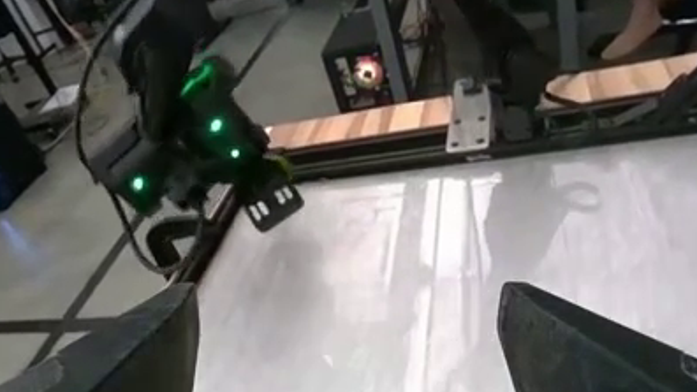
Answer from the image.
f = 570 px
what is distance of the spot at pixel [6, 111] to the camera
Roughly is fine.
around 332 cm

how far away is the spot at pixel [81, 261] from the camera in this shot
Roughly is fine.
around 251 cm

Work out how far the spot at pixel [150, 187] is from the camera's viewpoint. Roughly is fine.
around 48 cm

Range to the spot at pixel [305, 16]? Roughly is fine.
around 464 cm

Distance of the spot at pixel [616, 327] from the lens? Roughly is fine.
around 9 cm

